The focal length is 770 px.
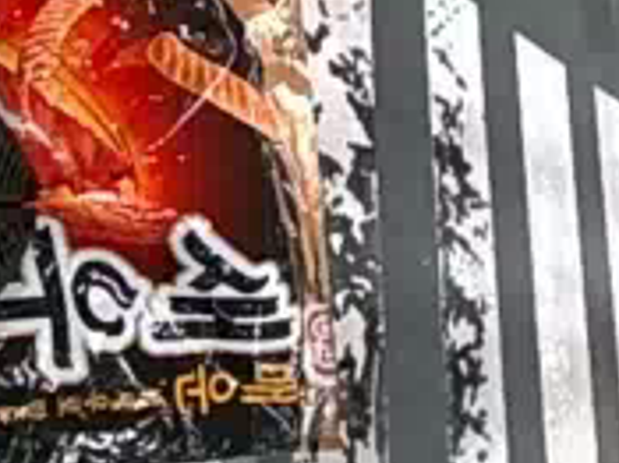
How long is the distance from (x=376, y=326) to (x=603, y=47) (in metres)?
2.649

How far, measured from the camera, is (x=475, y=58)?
9.106 ft

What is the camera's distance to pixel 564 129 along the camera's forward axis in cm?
343.3

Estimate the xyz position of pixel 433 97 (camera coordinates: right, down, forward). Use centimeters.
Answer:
(39.7, -43.6, 248.4)

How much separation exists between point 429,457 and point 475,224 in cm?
80.3

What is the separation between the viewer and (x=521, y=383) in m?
2.786

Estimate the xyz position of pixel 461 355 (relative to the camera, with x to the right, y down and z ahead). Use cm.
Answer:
(47.4, 38.7, 244.5)

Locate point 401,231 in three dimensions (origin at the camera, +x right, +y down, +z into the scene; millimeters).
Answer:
(263, -1, 2239)

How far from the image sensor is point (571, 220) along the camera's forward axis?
3.360 meters

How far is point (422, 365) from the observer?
2257 millimetres

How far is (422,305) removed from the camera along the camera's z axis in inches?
90.22

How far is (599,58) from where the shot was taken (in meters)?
3.959

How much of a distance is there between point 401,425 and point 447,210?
0.718m

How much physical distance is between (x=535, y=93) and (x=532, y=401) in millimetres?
1248

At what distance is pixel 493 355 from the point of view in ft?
8.611

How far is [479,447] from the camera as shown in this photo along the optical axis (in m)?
2.477

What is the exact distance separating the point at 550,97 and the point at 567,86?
0.265 meters

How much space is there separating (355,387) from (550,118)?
1821 millimetres
